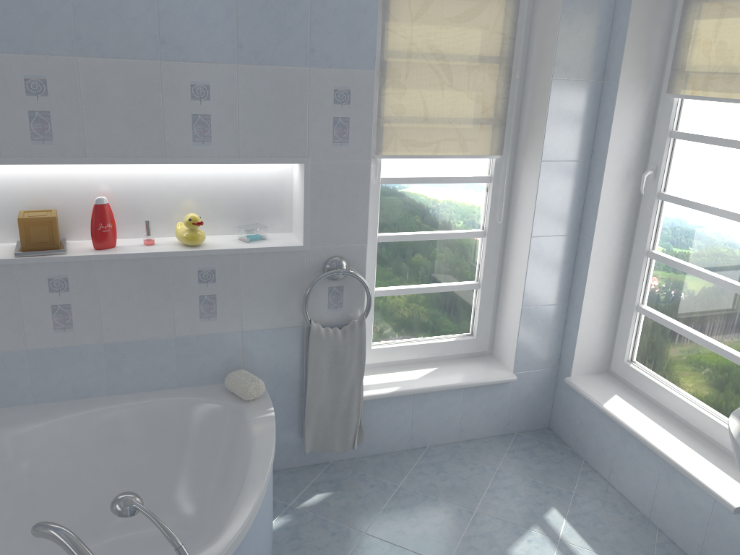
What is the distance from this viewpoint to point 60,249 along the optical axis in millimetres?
2231

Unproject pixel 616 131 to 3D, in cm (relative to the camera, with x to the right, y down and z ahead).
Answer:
(103, -61, 267)

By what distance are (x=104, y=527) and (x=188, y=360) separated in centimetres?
65

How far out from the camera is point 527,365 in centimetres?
304

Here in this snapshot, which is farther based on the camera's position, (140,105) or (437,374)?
(437,374)

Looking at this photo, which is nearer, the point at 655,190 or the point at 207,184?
the point at 207,184

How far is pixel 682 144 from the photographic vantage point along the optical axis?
2.58 metres

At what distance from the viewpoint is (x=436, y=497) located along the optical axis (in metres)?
2.65

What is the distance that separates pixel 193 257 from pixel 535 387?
1737mm

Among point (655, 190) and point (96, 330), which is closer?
point (96, 330)

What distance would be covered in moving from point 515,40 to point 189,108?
4.55 feet

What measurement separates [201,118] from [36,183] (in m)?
0.65

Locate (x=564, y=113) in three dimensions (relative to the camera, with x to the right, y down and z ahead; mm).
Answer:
(814, -684, 2678)

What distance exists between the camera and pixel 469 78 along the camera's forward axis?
267 cm

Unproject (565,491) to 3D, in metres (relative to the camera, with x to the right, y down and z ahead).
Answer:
(0.83, 0.91, 2.74)

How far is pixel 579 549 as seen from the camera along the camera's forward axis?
7.89 ft

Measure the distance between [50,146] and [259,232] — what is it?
776 millimetres

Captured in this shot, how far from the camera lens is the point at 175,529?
2.35 metres

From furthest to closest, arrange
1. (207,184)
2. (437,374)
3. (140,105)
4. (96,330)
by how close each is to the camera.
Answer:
(437,374)
(207,184)
(96,330)
(140,105)

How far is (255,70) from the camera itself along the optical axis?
2230 millimetres

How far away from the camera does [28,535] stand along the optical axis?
84.6 inches

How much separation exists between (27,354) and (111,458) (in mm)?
479

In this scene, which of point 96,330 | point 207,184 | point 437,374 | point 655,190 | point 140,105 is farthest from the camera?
point 437,374
